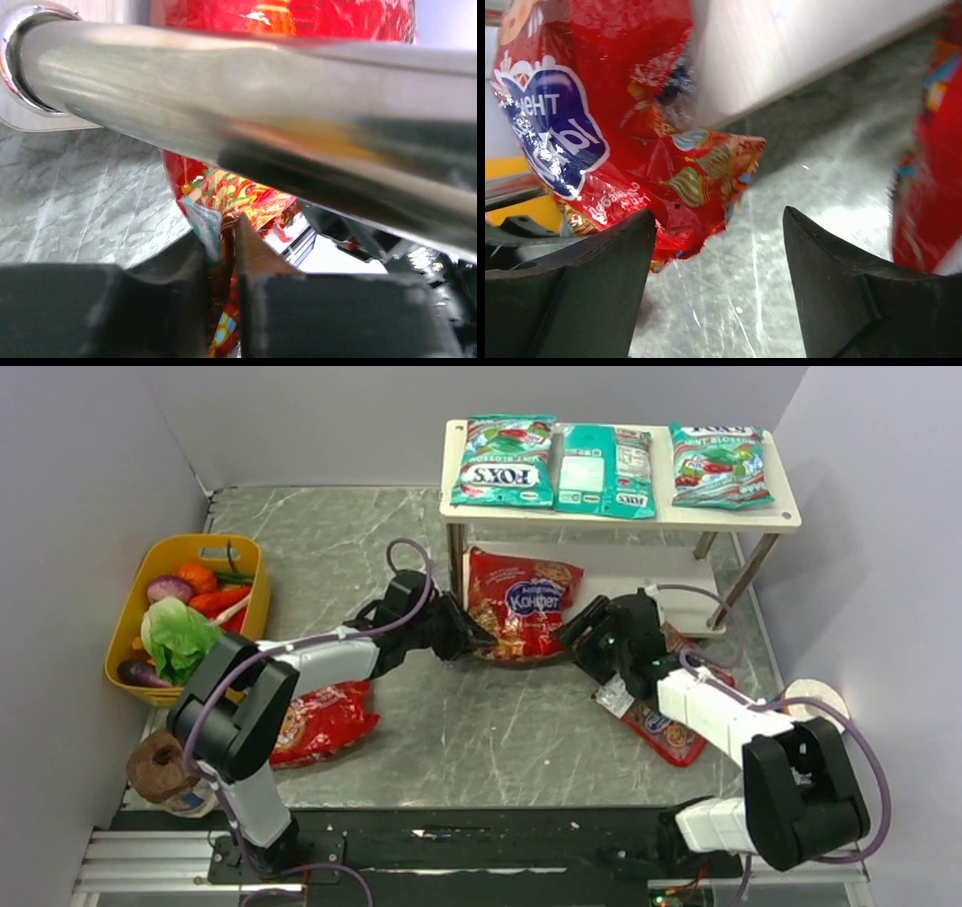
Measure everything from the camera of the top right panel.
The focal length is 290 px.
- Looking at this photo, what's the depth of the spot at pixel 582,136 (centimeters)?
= 13.5
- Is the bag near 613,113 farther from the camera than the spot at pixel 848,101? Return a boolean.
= false
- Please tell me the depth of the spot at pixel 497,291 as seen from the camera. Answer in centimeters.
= 4.8
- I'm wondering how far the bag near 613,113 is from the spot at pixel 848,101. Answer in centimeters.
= 12.9
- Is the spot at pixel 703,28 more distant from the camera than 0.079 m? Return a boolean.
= true
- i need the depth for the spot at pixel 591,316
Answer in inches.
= 3.1
